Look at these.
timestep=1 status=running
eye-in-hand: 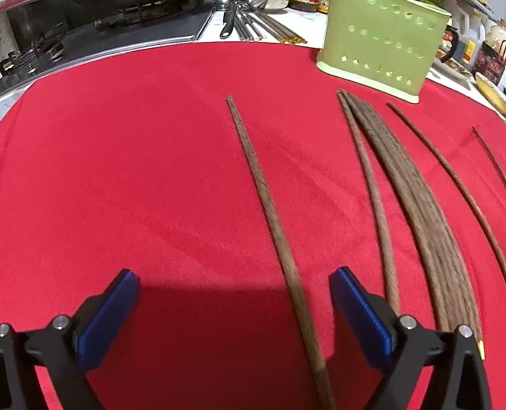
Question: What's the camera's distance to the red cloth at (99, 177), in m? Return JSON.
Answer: {"answer_m": 0.147}

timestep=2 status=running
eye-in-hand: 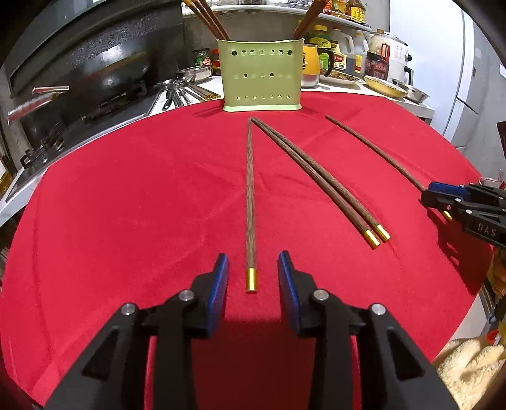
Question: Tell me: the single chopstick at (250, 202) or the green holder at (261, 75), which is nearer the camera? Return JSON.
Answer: {"answer": "single chopstick"}

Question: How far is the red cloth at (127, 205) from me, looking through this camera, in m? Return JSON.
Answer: {"answer_m": 0.173}

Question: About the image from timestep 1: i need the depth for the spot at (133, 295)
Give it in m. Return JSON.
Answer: {"answer_m": 0.101}

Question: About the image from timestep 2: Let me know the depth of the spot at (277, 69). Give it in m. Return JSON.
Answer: {"answer_m": 0.249}

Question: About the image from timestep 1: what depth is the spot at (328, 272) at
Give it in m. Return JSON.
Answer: {"answer_m": 0.121}

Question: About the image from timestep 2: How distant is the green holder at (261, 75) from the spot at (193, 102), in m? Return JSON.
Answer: {"answer_m": 0.194}

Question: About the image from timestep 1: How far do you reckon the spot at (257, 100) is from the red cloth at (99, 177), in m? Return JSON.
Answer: {"answer_m": 0.146}

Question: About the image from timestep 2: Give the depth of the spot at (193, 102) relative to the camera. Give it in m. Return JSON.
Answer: {"answer_m": 0.380}

